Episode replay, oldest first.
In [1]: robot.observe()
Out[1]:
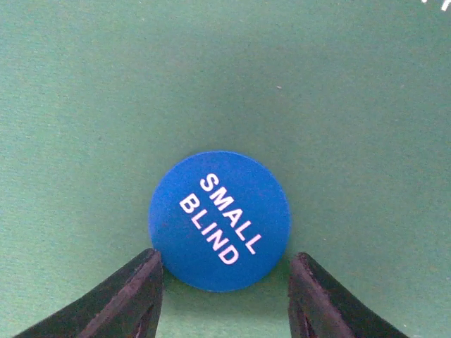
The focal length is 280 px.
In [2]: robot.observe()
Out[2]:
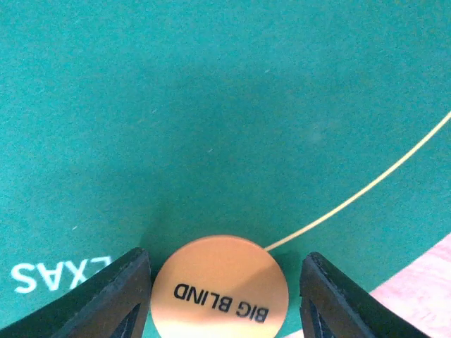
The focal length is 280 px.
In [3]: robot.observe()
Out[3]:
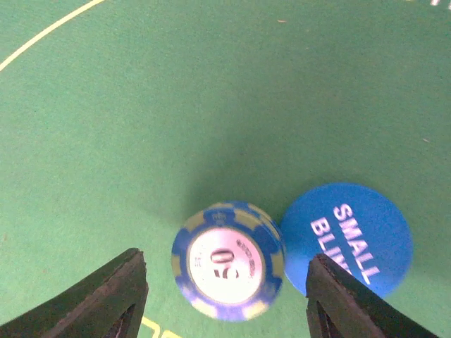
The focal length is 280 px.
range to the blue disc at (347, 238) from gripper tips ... 45 mm
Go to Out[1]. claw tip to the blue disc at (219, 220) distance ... 18 mm
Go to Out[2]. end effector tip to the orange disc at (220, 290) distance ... 8 mm
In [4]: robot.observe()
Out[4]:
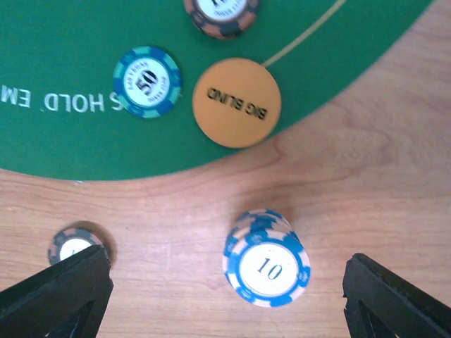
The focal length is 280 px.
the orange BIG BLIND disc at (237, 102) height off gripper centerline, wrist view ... Up by 38 mm
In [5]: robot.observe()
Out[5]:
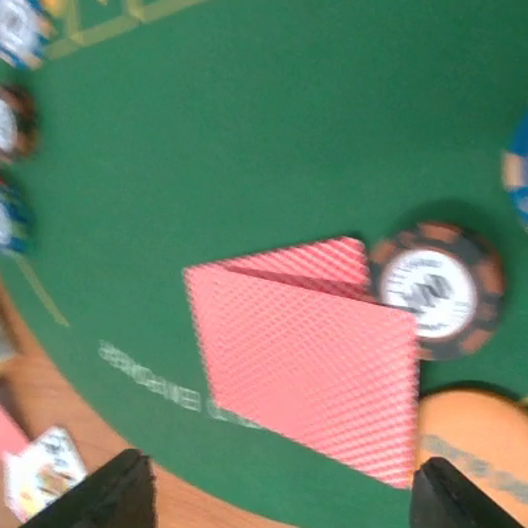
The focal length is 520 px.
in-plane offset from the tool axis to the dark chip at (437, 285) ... Right by 42 mm, up by 12 mm
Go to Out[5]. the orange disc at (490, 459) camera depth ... 153 mm
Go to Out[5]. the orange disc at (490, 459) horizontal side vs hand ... Right
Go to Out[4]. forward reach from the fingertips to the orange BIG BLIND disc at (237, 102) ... 83 mm
